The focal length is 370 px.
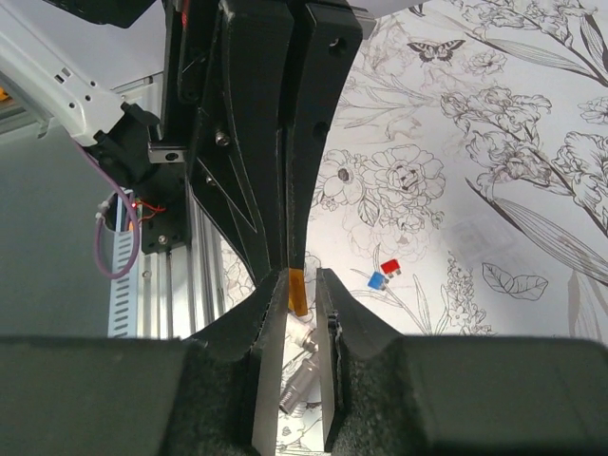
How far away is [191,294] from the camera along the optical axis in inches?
18.69

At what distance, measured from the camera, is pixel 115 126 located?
437 millimetres

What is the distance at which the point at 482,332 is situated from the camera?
1.247 feet

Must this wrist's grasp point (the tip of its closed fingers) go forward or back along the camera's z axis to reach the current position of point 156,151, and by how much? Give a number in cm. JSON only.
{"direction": "forward", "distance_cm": 3.3}

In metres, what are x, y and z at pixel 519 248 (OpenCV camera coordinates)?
(0.238, 0.020, 0.415)

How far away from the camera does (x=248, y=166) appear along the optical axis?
5.84 inches

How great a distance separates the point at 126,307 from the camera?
0.481 m

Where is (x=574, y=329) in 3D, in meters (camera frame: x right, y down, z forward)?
(0.263, 0.097, 0.363)

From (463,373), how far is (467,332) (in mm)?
393

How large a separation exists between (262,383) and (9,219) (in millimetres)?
721

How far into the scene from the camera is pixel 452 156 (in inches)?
19.55

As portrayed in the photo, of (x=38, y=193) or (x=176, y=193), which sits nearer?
(x=176, y=193)

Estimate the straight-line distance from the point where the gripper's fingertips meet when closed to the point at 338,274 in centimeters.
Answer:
30.3

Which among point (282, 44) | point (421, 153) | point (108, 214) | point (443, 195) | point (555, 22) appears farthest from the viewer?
point (555, 22)

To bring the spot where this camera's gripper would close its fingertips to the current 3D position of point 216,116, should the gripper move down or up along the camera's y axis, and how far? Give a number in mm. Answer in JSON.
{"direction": "up", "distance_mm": 66}

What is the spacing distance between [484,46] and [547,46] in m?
0.088

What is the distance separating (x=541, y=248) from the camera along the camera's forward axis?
1.345 ft

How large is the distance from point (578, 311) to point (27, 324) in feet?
2.165

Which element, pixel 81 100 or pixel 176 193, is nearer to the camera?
pixel 81 100

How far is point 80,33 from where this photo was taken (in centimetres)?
63.8

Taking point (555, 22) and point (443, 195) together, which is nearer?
point (443, 195)

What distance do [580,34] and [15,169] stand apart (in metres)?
0.968

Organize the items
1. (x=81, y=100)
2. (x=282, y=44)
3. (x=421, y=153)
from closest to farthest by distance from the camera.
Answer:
1. (x=282, y=44)
2. (x=81, y=100)
3. (x=421, y=153)

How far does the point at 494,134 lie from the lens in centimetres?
50.1

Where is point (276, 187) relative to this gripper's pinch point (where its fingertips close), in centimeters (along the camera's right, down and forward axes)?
(-0.7, -3.6, 0.6)

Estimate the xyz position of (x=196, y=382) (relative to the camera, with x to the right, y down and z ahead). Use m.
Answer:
(-0.012, 0.016, 0.040)

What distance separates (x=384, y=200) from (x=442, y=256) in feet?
0.342
